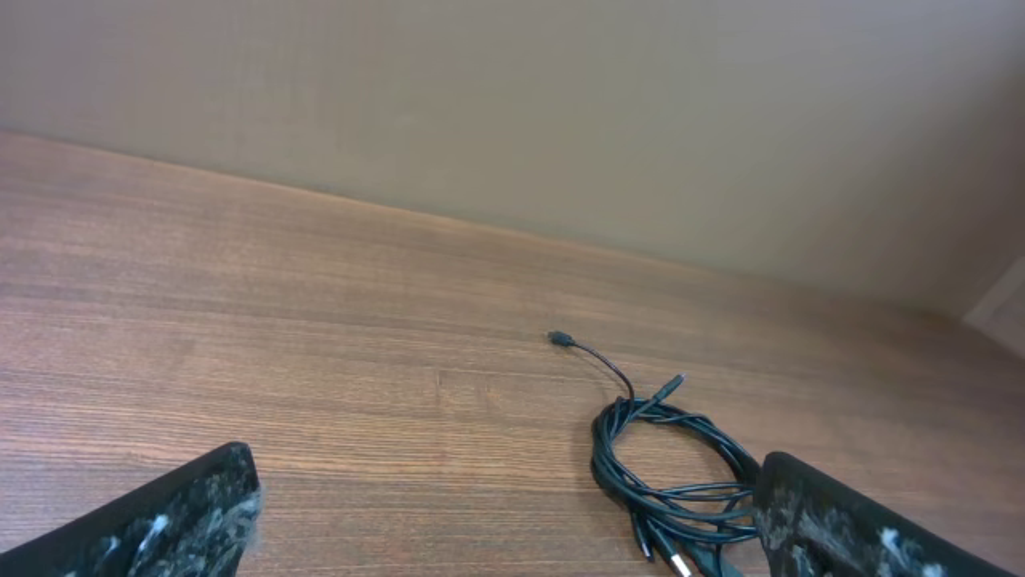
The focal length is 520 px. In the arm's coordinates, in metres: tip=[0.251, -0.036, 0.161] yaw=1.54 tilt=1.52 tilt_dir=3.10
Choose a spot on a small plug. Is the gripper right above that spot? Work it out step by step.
Small plug: at (561, 338)
Where the gripper would land: below the image
Gap right in the image ~ 0.090 m
Gap up in the image ~ 0.313 m
Image right, in the arm's axes = (cos(yaw), sin(yaw)) = (cos(1.54), sin(1.54)) = (0.031, 1.000)
Image up, in the arm's axes = (-sin(yaw), cos(yaw)) = (-1.000, 0.031)
Move = gap right * image right + gap up * image up = 0.090 * (0.031, 1.000) + 0.313 * (-1.000, 0.031) = (-0.310, 0.100) m
Goal = tip + move = (0.251, -0.036) + (-0.310, 0.100) = (-0.059, 0.064) m
Length of the move = sqrt((-0.310)**2 + 0.100**2) = 0.326 m
Lined up (within 0.02 m)? 0.326 >= 0.02, so no
